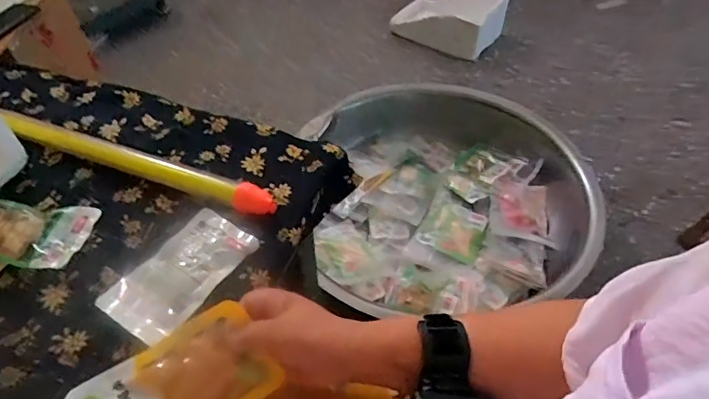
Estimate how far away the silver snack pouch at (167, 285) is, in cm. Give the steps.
Endpoints: (121, 326), (238, 227)
Physical size ~ 14.7 cm
Size in the image = sqrt((238 - 121)**2 + (326 - 227)**2) = 153 px
Focal length ~ 470 px
Depth = focal length * physical size / size in the image = 470 * 14.7 / 153 = 45.2 cm
